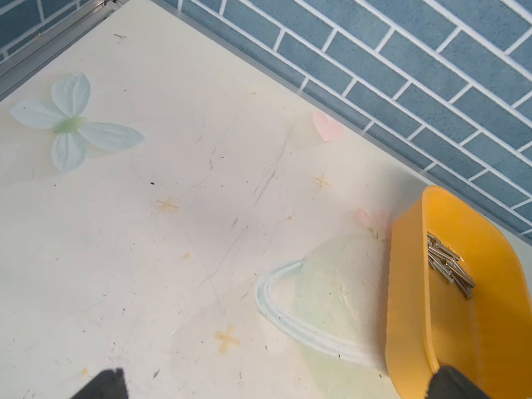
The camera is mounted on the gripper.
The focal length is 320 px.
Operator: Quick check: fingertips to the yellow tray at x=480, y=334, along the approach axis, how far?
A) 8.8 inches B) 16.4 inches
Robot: A
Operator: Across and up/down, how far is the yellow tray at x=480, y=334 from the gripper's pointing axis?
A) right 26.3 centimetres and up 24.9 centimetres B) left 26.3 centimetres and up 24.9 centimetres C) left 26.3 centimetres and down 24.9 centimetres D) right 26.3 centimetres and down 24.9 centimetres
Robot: D
